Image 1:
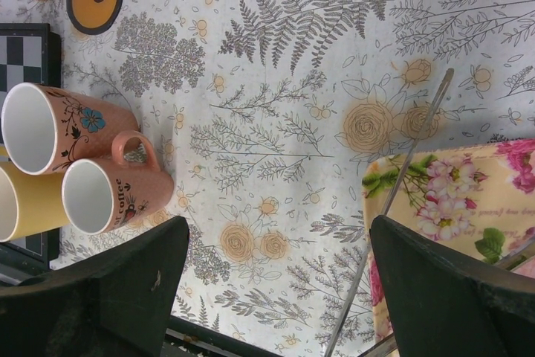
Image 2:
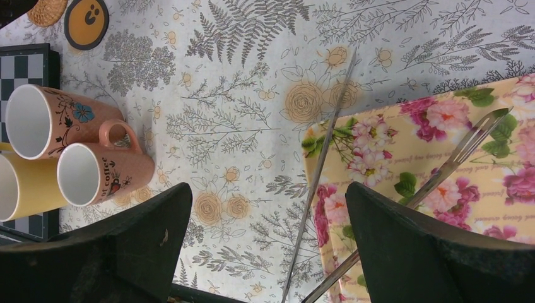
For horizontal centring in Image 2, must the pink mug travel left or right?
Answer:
right
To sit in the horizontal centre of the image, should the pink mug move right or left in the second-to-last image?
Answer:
right
